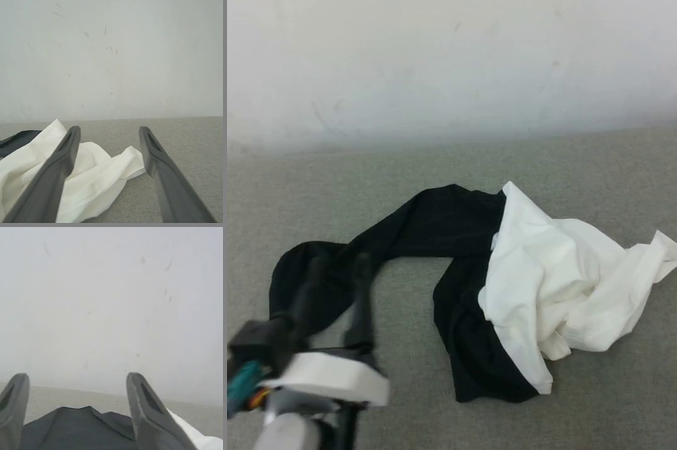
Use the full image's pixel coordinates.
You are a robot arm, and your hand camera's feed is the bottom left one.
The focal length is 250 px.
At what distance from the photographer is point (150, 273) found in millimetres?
553

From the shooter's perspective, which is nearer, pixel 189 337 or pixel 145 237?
pixel 145 237

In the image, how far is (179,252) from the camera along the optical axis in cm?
55.1

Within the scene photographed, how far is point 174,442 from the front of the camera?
7.1cm

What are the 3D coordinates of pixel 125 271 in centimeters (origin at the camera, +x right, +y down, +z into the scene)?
(2.8, -13.9, 53.5)

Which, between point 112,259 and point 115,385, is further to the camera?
point 115,385

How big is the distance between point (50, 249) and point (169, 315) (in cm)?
30.9

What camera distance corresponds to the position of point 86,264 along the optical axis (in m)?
0.505

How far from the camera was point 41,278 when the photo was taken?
49.0 centimetres

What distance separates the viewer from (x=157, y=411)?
0.271 feet

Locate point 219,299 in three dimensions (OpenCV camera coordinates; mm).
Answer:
(258, -94, 632)

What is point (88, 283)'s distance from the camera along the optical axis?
52.1 centimetres

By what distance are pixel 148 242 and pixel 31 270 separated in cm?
24.3

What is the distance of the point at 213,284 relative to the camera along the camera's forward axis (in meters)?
0.609

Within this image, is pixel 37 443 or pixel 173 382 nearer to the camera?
pixel 37 443

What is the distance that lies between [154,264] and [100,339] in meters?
0.203

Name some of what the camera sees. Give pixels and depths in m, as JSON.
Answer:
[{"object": "pale wall", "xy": [66, 270], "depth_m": 0.498}, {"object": "garment", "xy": [77, 431], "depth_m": 0.330}]

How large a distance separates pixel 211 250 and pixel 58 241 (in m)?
0.332
